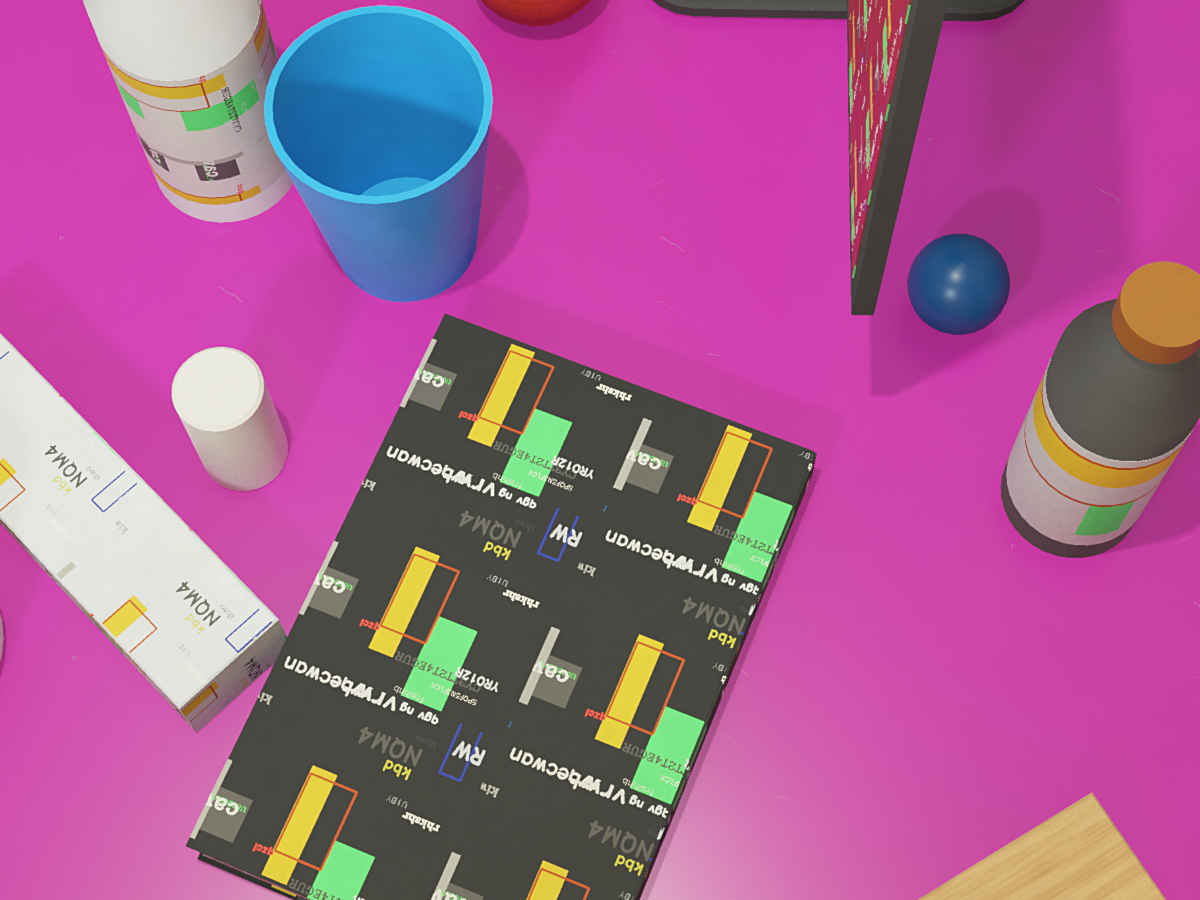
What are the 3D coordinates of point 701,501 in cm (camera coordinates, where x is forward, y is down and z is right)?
(82.1, 1.9, 3.8)

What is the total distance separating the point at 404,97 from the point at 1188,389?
1.058 ft

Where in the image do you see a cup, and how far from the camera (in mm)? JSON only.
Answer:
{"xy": [383, 138], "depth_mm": 873}

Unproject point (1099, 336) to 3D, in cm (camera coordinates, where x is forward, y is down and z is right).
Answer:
(71.5, -3.7, 16.3)

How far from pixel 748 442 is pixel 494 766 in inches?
6.16

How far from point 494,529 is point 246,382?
0.107m

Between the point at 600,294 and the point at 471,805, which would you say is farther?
the point at 600,294

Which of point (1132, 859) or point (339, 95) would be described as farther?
point (339, 95)

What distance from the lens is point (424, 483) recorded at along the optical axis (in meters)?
0.825

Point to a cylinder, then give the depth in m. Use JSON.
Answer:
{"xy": [230, 418], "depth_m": 0.793}

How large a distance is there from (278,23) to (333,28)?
5.13 inches

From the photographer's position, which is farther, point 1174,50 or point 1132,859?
point 1174,50

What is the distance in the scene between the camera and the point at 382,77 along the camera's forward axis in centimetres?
84.0

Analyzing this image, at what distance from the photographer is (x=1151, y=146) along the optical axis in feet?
2.959

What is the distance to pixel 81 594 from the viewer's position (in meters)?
0.798

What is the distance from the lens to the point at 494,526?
818 millimetres

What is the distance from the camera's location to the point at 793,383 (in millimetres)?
864

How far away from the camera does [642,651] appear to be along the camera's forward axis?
2.623 feet

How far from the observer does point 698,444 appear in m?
0.830
